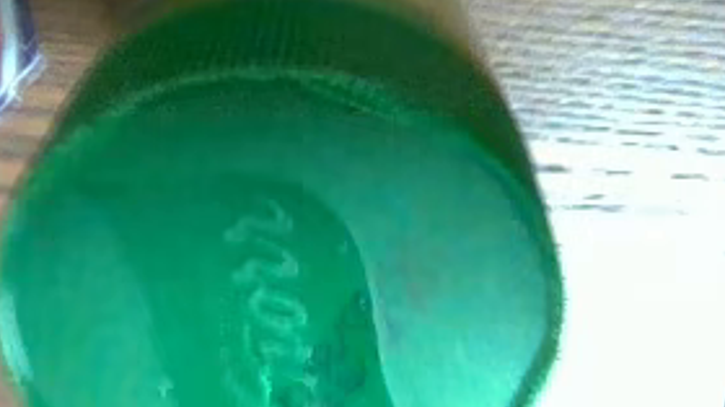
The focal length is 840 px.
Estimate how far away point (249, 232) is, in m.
0.079
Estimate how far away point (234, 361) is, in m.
0.083
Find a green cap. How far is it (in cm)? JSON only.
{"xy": [278, 283], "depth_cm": 8.0}
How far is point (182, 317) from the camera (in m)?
0.082
